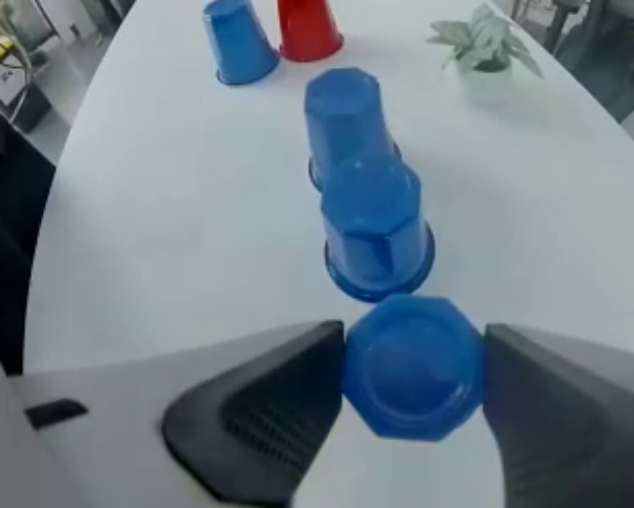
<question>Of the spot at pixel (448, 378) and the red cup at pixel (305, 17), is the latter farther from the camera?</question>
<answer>yes</answer>
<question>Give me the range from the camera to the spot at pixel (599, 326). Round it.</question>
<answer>15 centimetres</answer>
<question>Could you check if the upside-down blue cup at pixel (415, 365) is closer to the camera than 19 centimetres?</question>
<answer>yes</answer>
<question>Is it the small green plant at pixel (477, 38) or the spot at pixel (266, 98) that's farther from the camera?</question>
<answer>the spot at pixel (266, 98)</answer>
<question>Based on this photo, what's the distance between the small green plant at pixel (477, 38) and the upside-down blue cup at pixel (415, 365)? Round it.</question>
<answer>24 centimetres</answer>
